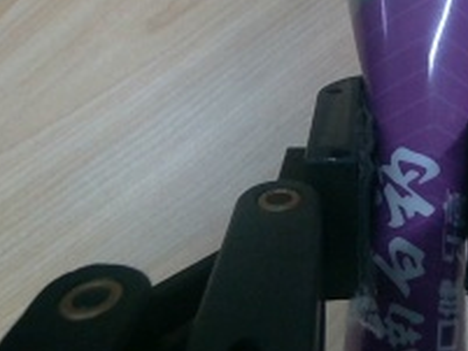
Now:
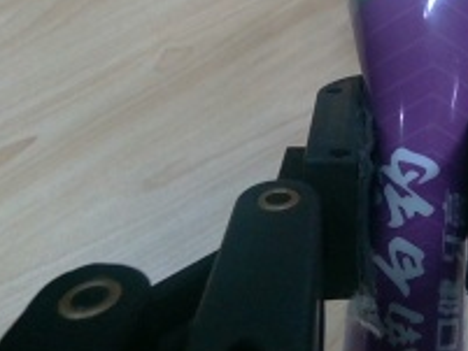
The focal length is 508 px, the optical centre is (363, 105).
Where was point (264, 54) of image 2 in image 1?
out of view
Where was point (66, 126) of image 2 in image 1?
out of view
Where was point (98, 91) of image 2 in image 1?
out of view
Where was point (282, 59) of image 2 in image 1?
out of view
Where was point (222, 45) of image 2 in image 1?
out of view
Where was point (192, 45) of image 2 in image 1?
out of view
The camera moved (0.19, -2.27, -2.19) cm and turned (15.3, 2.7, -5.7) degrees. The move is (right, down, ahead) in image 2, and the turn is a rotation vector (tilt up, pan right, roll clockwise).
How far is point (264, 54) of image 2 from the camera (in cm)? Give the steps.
Same point in image 1: out of view, so can't triangulate
Depth by eye: about 25.8 cm
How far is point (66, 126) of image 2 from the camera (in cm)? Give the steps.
Same point in image 1: out of view, so can't triangulate
Depth by eye: about 24.2 cm
